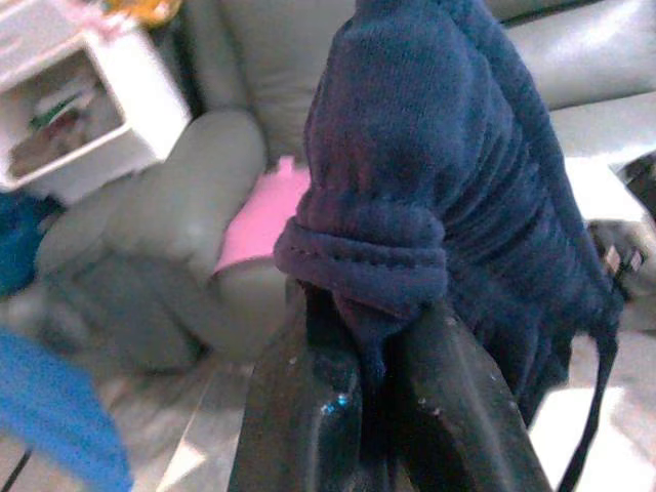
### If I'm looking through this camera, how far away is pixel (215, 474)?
0.958 metres

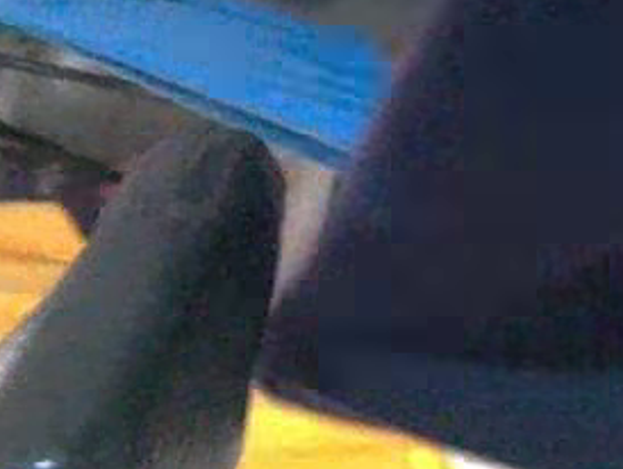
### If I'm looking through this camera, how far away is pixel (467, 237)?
0.093 metres

